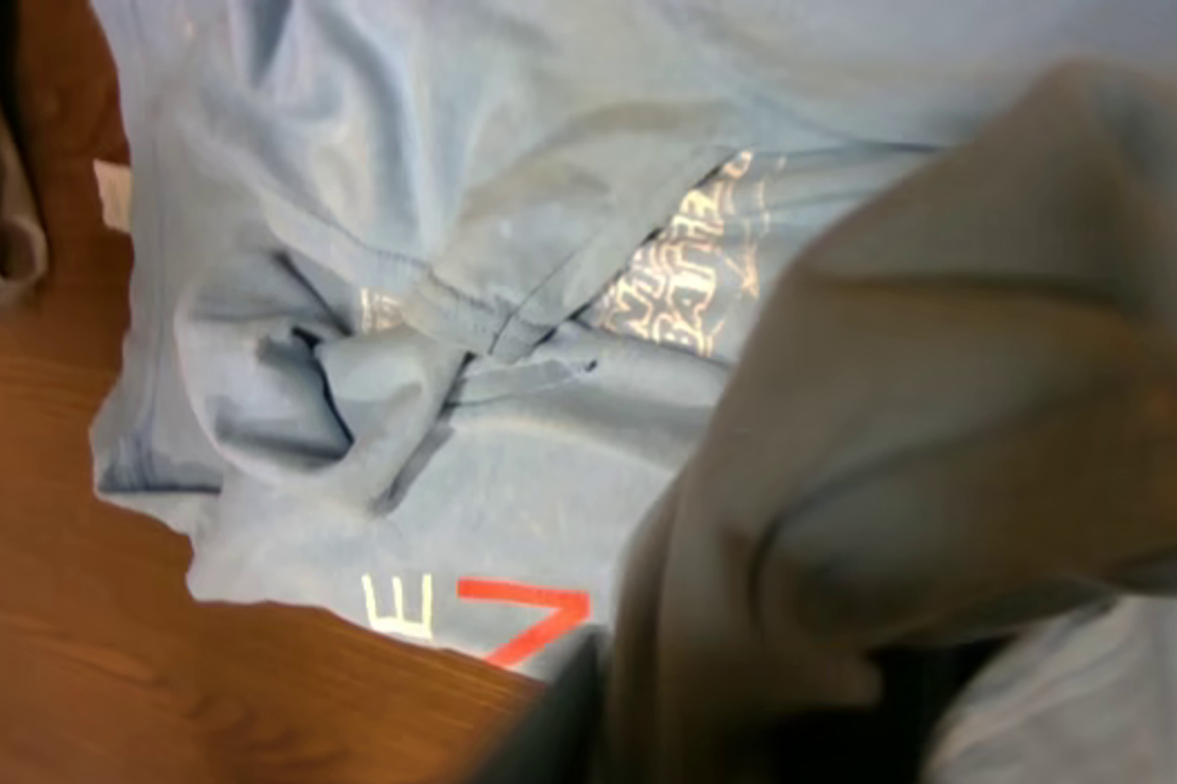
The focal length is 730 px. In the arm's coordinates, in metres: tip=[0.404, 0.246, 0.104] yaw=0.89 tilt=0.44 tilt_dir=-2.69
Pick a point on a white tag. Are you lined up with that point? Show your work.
White tag: at (115, 175)
Where the gripper would land: (788, 517)
Gap right in the image ≈ -0.307 m
Gap up in the image ≈ 0.073 m
Image right, in the arm's axes = (cos(yaw), sin(yaw)) = (cos(0.89), sin(0.89)) = (0.629, 0.777)
Image up, in the arm's axes = (-sin(yaw), cos(yaw)) = (-0.777, 0.629)
Move = gap right · image right + gap up · image up = -0.307 · (0.629, 0.777) + 0.073 · (-0.777, 0.629) = (-0.250, -0.193) m
Target = tip + move = (0.404, 0.246) + (-0.250, -0.193) = (0.154, 0.053) m
Distance to move = √((-0.250)² + (-0.193)²) = 0.316 m
Lined up (within 0.02 m)? 0.316 ≥ 0.02, so no
